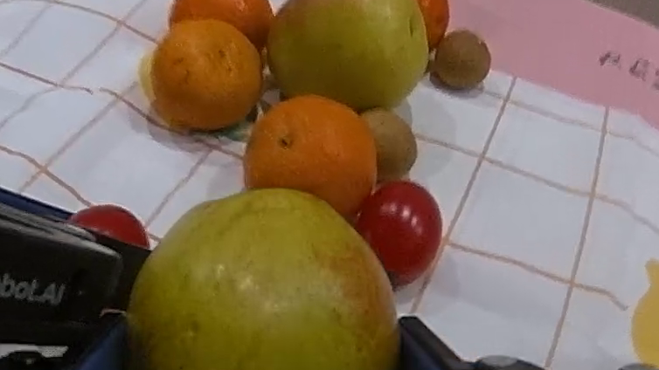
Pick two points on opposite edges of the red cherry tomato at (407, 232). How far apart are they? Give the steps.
Physical size ≈ 3.1 cm
Opposite edges: (378, 188), (429, 265)
Size in pixels = sqrt((429 - 378)^2 + (265 - 188)^2) = 92 px
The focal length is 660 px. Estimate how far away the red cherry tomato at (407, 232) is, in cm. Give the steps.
Distance from the camera = focal length * physical size / size in pixels = 660 * 3.1 / 92 = 22.2 cm
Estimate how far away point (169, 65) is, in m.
0.255
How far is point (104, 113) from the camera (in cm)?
27.4
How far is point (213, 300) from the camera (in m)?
0.112
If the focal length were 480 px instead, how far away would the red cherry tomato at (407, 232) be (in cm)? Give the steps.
Distance from the camera = focal length * physical size / size in pixels = 480 * 3.1 / 92 = 16.2 cm
